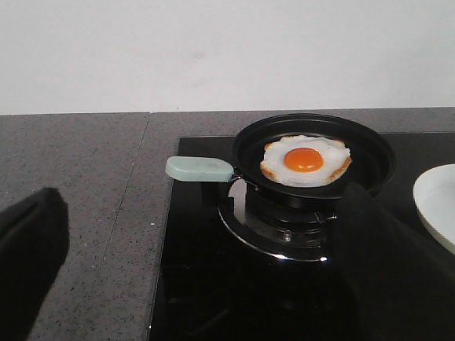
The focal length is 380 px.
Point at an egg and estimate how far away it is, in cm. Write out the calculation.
Pixel: (297, 160)
Opposite edges: (262, 161), (351, 161)
Span in the image = 351 - 262 = 89 px
True span: about 9.2 cm
Distance = focal length * true span / span in the image = 380 * 9.2 / 89 = 39.3 cm
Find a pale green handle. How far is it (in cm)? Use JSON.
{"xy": [184, 168], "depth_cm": 27.2}
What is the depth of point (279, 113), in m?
0.691
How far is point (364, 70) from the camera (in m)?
0.661
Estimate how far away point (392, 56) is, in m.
0.649
